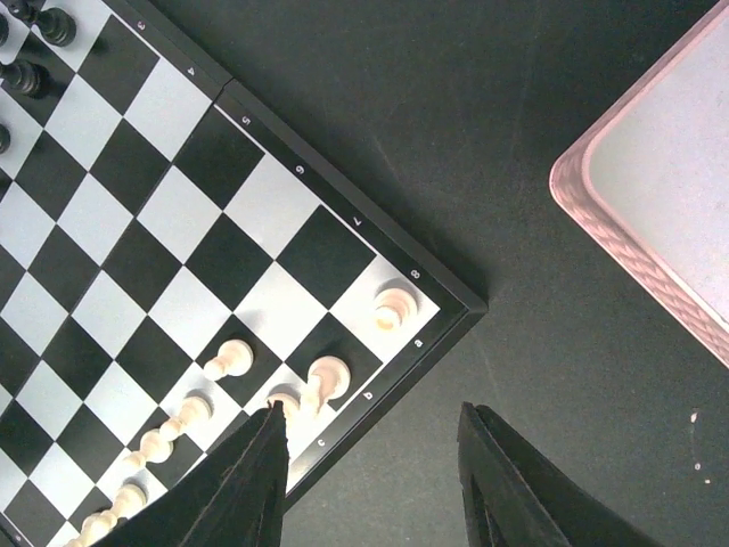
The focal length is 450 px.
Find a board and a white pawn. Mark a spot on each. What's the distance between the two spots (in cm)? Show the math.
Board: pixel (173, 225), depth ≈ 19.9 cm
White pawn: pixel (234, 359), depth ≈ 19.1 cm
Gap in the image plane ≈ 6.6 cm
Depth gap = 19.9 − 19.1 = 0.8 cm
Distance = √(gap in the image plane² + depth gap²) = √(6.6² + 0.8²) = 6.6 cm
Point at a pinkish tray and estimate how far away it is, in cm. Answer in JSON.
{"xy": [641, 181], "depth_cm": 16.6}
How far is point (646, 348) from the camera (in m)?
0.175
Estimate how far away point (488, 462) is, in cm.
7.3
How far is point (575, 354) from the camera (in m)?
0.182
